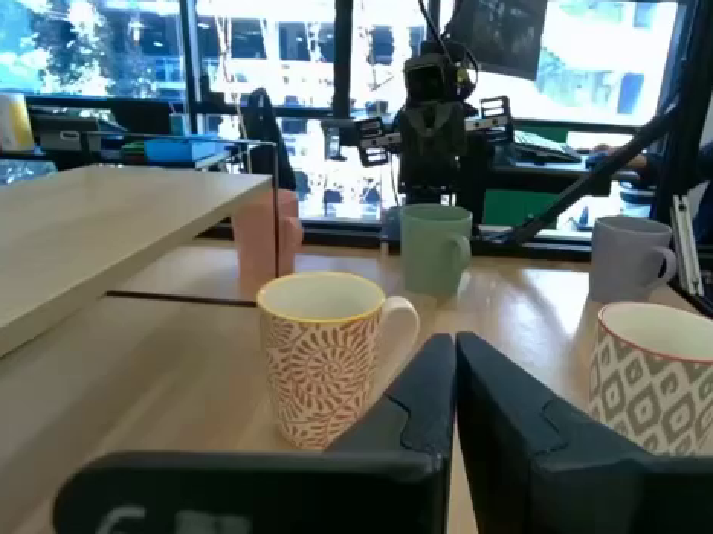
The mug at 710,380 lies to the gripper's right.
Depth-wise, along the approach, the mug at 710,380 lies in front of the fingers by 15 cm.
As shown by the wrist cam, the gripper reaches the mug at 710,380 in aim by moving down.
